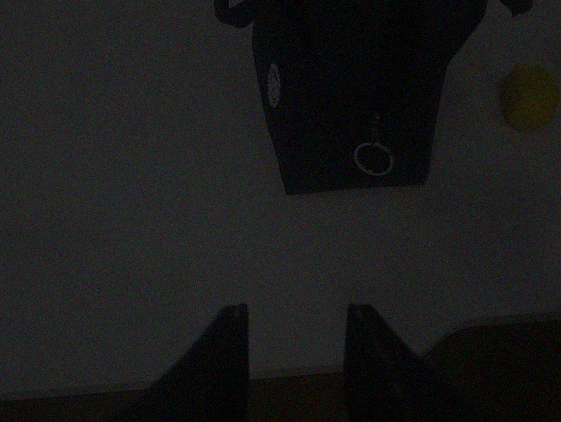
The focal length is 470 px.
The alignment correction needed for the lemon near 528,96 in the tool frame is 21.2 cm to the right and 2.1 cm up.
